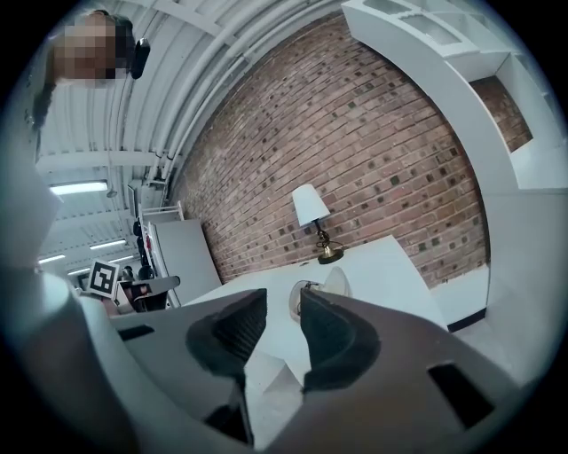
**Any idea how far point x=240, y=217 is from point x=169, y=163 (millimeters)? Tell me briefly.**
The straight-line distance between point x=240, y=217 and point x=169, y=163 is 1466 millimeters.

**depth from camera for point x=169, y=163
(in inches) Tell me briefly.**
From the lens, point x=169, y=163 is about 55.4 inches away.

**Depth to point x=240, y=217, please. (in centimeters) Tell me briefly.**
Point x=240, y=217 sits 108.2 centimeters from the camera.

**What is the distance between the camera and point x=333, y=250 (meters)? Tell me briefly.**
In camera coordinates, point x=333, y=250 has a depth of 0.609 meters.

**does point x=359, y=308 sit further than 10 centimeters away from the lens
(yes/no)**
No

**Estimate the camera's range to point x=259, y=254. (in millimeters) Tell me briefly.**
Point x=259, y=254 has a depth from the camera of 1025 millimeters.

